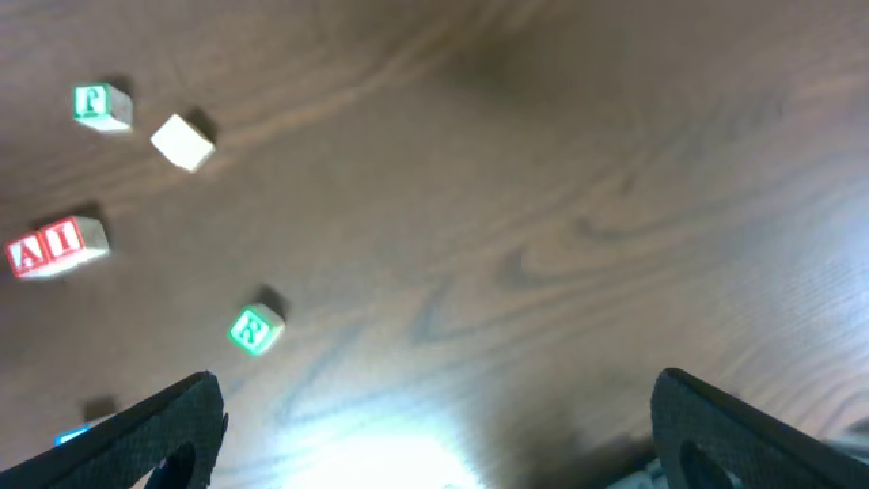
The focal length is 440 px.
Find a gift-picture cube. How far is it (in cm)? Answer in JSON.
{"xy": [254, 332], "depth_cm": 35.2}
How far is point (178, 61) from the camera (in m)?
0.398
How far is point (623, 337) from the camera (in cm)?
38.5
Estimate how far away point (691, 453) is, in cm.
8.2
